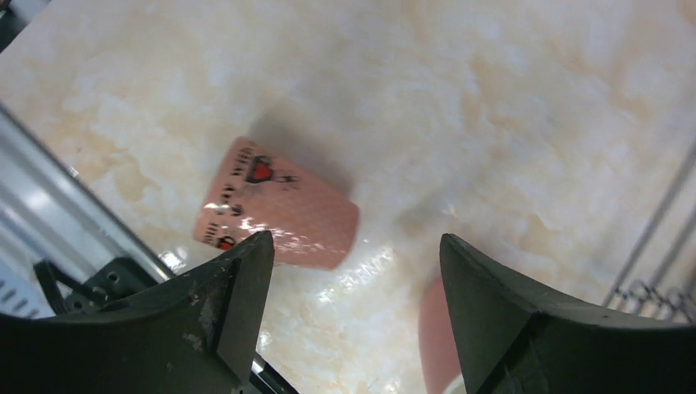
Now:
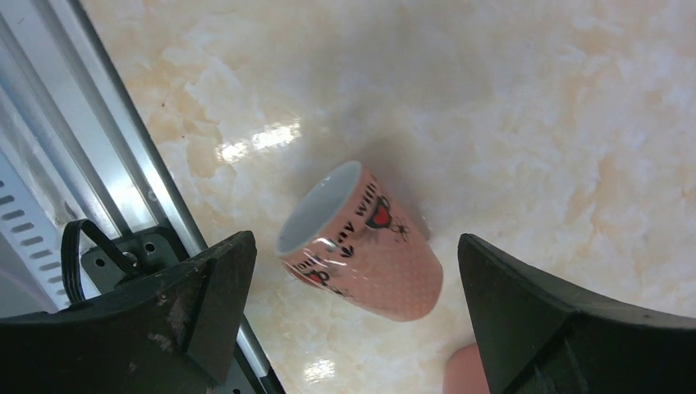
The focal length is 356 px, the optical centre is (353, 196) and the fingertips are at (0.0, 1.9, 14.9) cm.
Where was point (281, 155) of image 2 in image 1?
[190, 158]
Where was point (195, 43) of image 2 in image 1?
[84, 88]
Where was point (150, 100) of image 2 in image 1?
[68, 149]
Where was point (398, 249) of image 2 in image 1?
[289, 196]
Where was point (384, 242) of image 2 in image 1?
[271, 193]
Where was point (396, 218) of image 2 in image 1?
[280, 171]
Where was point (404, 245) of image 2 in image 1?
[294, 192]
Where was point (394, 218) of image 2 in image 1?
[277, 171]
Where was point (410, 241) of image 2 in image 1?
[302, 188]
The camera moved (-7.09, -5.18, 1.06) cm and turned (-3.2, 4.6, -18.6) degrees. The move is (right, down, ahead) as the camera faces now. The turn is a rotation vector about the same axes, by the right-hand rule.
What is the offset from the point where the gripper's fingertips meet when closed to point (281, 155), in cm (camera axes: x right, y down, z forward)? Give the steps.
Match in image 1: (190, 158)
Lens distortion: small
Corrected for the turn = (190, 158) rotated by (3.2, -4.6, 18.6) degrees = (178, 79)
Disparity in x = 178 - 281 = -103 px
Pixels from centre = 178 - 353 = -175 px
Depth = (focal length · move right - pixels from centre · move ahead) / disparity = (356 · (-7.09) - (-175) · 1.06) / (-103) = (-2524.04 - (-185.5)) / (-103) = -2338.54 / (-103) = 22.7 cm
Right of the camera = (x - centre x) · depth / focal length = (281 - 353) · 22.7 / 356 = -4.6 cm
Down from the camera = (y - centre y) · depth / focal length = (155 - 196) · 22.7 / 356 = -2.6 cm
From the fingertips = (right, down, depth) - fingertips = (-4.6, -2.6, 22.7) - (0.0, 1.9, 14.9) = (-4.6, -4.5, 7.8) cm
Between the fingers? no
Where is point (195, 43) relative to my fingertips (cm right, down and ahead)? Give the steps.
Match in image 1: (84, 88)
Lens distortion: small
Corrected for the turn = (84, 88) rotated by (3.2, -4.6, 18.6) degrees = (86, -35)
Disparity in x = 86 - 195 = -109 px
Pixels from centre = 86 - 353 = -267 px
Depth = (focal length · move right - pixels from centre · move ahead) / disparity = (356 · (-7.09) - (-267) · 1.06) / (-109) = (-2524.04 - (-283.02)) / (-109) = -2241.02 / (-109) = 20.6 cm
Right of the camera ≈ -9.3 cm
Down from the camera ≈ -9.0 cm
From the fingertips = (right, down, depth) - fingertips = (-9.3, -9.0, 20.6) - (0.0, 1.9, 14.9) = (-9.3, -10.9, 5.7) cm
Between the fingers? no
